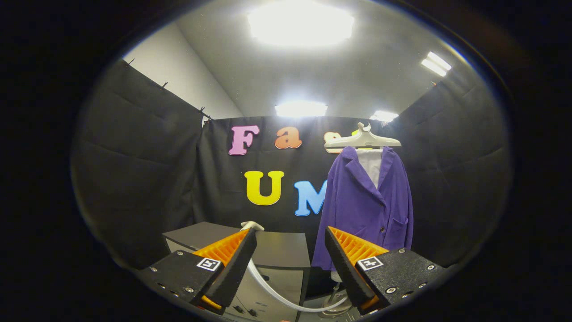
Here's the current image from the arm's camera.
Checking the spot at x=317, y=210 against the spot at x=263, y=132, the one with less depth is the spot at x=317, y=210.
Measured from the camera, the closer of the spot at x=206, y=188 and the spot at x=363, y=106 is the spot at x=206, y=188.
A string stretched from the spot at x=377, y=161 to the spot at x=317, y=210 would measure 65.4 cm.
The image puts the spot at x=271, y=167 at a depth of 117.6 cm.
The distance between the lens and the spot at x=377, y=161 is 55.6 cm.
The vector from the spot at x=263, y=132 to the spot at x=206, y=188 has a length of 74.1 cm.
